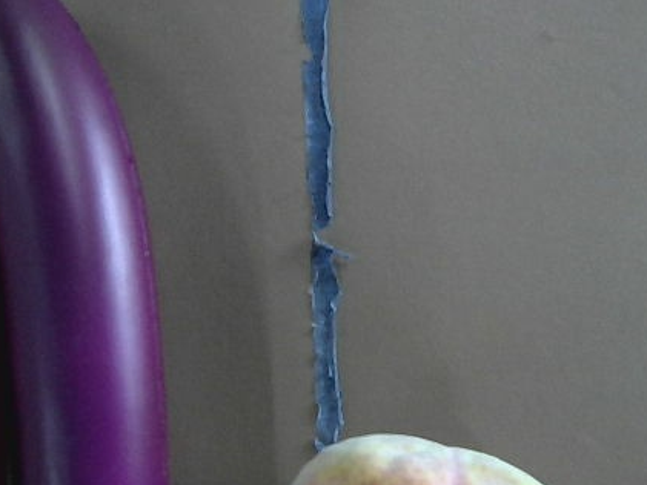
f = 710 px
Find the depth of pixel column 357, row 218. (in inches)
9.2in

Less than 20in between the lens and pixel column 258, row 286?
yes

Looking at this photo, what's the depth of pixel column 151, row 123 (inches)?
9.4in

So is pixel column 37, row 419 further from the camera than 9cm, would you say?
yes

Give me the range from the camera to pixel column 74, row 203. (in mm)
193mm

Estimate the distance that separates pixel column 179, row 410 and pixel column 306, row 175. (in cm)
8.5cm

